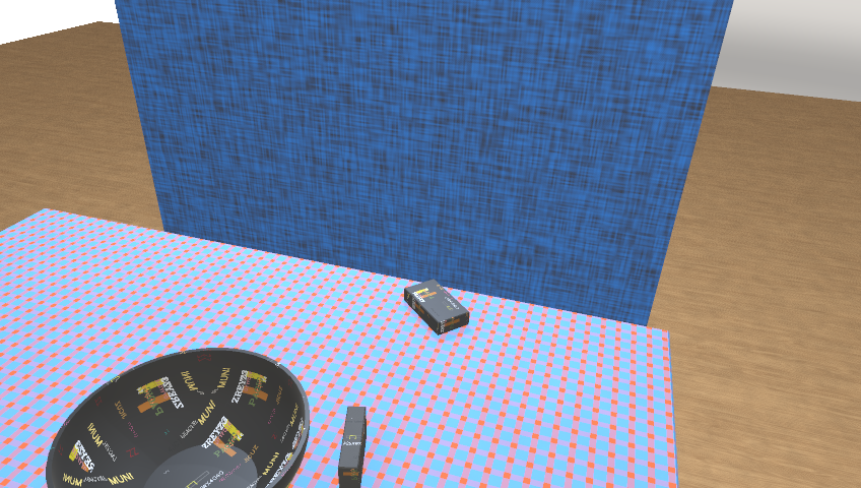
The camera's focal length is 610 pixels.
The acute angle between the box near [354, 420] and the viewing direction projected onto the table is 1°.
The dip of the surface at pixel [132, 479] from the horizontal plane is 38°.
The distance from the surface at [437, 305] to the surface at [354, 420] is 7.9 inches.
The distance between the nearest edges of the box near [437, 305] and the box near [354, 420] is 6.0 inches.
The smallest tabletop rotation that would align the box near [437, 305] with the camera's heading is 33°.
